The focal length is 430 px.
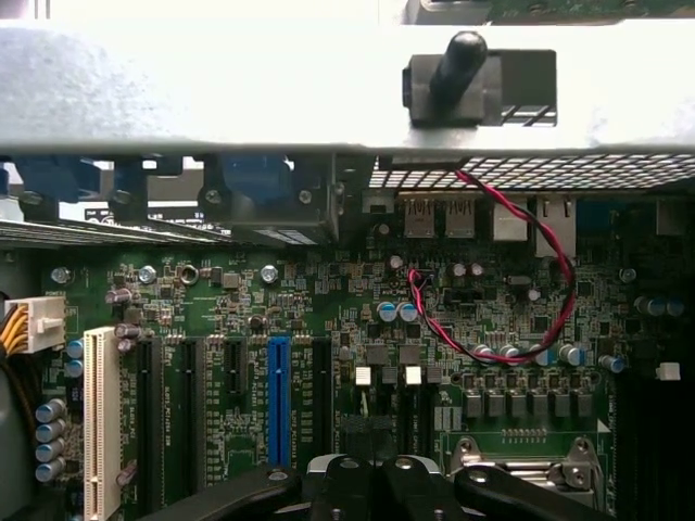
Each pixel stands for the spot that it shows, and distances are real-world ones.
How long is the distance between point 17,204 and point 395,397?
0.164 metres

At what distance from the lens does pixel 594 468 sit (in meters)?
0.203

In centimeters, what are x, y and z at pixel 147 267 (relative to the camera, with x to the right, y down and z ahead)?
(-9.6, 0.1, 20.5)

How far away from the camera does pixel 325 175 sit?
0.314ft

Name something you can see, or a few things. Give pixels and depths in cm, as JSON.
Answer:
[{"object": "motherboard", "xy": [326, 315], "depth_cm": 20.6}]

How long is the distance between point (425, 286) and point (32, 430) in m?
0.200

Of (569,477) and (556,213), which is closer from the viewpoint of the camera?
(556,213)

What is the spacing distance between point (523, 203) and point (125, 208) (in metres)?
0.148

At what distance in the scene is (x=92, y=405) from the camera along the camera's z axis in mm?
191

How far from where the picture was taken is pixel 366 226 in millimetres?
203

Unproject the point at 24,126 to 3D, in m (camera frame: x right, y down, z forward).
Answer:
(-0.041, -0.018, 0.054)

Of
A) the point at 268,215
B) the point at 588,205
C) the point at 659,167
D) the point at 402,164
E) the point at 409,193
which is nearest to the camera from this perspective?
the point at 402,164

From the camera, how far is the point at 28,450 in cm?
20.3

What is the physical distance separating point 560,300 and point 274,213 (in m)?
0.165

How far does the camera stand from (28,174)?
0.278 ft

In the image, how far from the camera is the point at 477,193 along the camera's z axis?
17.3cm

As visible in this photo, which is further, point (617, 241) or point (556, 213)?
point (617, 241)

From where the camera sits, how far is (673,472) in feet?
0.665
